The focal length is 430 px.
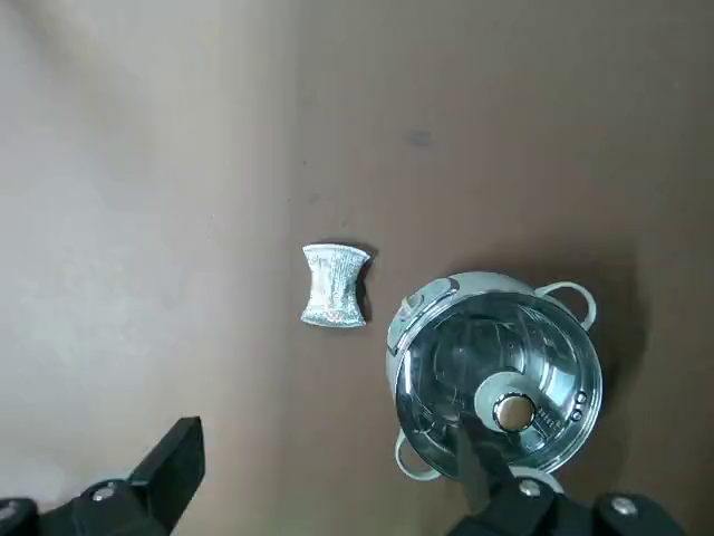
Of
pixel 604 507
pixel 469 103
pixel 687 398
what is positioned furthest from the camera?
pixel 687 398

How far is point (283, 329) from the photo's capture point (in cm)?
64.0

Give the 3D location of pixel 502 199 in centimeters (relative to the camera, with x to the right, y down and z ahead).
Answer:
(20.3, -9.9, 60.7)

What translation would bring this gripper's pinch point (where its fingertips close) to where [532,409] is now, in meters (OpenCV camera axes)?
(0.191, 0.091, 0.294)

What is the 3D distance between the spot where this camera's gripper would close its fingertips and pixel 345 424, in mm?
534

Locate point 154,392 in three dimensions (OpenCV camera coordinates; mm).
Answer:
(-313, 188, 658)

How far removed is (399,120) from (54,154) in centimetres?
49.7

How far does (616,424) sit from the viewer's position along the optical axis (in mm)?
645

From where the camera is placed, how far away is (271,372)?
0.65 m

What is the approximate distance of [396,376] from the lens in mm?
521

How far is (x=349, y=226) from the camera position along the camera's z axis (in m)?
0.62

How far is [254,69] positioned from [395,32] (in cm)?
19.9

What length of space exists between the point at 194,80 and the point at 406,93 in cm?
29.5

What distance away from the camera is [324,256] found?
0.61 metres

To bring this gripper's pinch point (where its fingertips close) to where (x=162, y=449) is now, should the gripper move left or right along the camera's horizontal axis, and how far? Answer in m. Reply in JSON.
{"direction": "left", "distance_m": 0.045}

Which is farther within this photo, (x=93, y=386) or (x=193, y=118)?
(x=93, y=386)

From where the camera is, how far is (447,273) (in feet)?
2.04

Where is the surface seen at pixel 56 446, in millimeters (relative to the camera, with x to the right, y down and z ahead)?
(-475, 277, 674)

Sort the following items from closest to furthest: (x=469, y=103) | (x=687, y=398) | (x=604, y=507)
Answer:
(x=604, y=507) < (x=469, y=103) < (x=687, y=398)

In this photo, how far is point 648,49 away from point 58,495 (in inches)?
43.07

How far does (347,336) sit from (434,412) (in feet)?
0.54

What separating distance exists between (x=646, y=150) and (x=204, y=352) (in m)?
0.69

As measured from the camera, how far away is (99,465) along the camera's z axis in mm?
677

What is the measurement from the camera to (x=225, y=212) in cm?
62.0

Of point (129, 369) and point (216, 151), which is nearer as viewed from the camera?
point (216, 151)

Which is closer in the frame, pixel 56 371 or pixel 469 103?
pixel 469 103

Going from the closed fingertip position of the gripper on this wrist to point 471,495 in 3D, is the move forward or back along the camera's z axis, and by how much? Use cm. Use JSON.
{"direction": "back", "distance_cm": 3.8}
